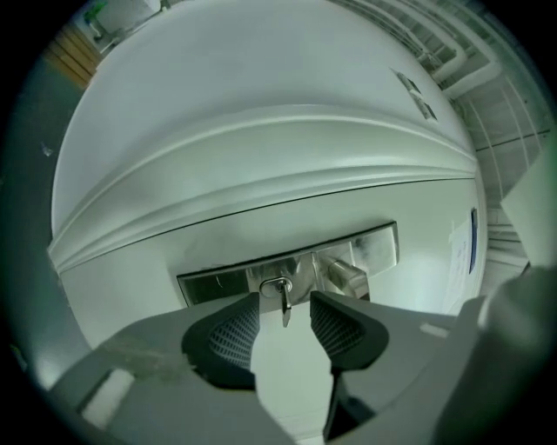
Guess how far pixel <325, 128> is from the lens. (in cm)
about 13.2cm
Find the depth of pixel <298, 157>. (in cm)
about 14.0cm
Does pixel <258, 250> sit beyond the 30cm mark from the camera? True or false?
false
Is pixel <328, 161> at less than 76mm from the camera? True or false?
false
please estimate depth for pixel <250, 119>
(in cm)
about 12.1cm
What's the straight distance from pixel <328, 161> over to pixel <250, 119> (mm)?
about 103mm
